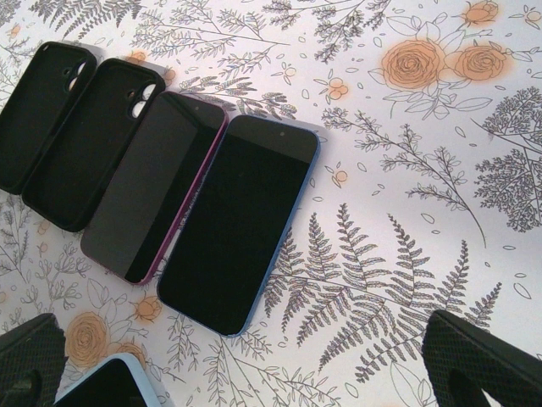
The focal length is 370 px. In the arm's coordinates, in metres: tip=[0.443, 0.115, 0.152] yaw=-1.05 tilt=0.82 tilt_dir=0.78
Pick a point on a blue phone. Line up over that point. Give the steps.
Blue phone: pixel (114, 385)
Going straight down, the gripper lands at: (312, 337)
Offset right in the picture ≈ -0.129 m
Offset up in the picture ≈ -0.031 m
Picture right, in the arm's axes = (cos(yaw), sin(yaw)) = (cos(-1.05), sin(-1.05)) = (0.498, -0.867)
Picture up, in the arm's axes = (-sin(yaw), cos(yaw)) = (0.867, 0.498)
Move = offset right × picture right + offset up × picture up = -0.129 × (0.498, -0.867) + (-0.031) × (0.867, 0.498) = (-0.091, 0.096) m
Goal = tip + move = (0.443, 0.115) + (-0.091, 0.096) = (0.352, 0.211) m
Length of the move = √((-0.091)² + 0.096²) = 0.132 m
Lined up before the move (within 0.02 m)? 0.132 ≥ 0.02, so no
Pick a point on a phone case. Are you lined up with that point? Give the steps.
Phone case: pixel (41, 99)
Going straight down, the gripper lands at: (312, 337)
Offset right in the picture ≈ -0.242 m
Offset up in the picture ≈ 0.214 m
Picture right, in the arm's axes = (cos(yaw), sin(yaw)) = (cos(-1.05), sin(-1.05)) = (0.498, -0.867)
Picture up, in the arm's axes = (-sin(yaw), cos(yaw)) = (0.867, 0.498)
Move = offset right × picture right + offset up × picture up = -0.242 × (0.498, -0.867) + 0.214 × (0.867, 0.498) = (0.065, 0.316) m
Goal = tip + move = (0.443, 0.115) + (0.065, 0.316) = (0.508, 0.431) m
Length of the move = √(0.065² + 0.316²) = 0.323 m
Lined up (within 0.02 m)? 0.323 ≥ 0.02, so no
